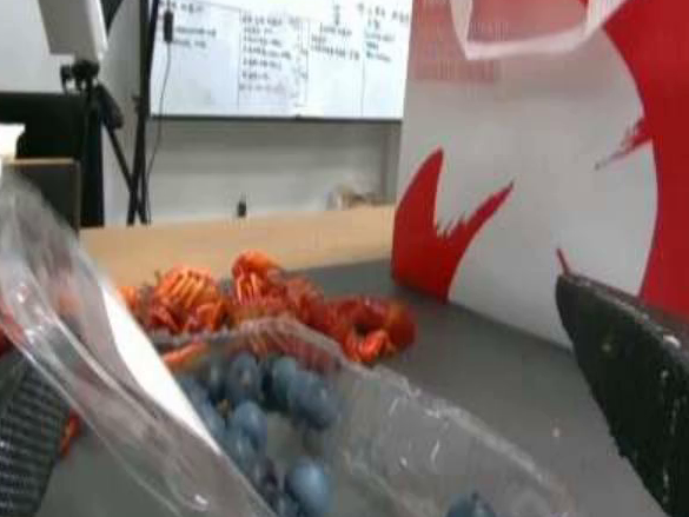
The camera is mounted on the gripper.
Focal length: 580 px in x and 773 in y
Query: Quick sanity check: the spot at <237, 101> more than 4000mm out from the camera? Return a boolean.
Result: False
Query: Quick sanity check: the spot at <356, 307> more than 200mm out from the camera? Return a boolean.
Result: True
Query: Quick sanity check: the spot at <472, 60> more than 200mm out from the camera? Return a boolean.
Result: True
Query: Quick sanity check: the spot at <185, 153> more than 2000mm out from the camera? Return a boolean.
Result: True
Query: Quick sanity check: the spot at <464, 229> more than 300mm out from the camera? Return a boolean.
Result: True
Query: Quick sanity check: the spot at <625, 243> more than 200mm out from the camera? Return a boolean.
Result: True
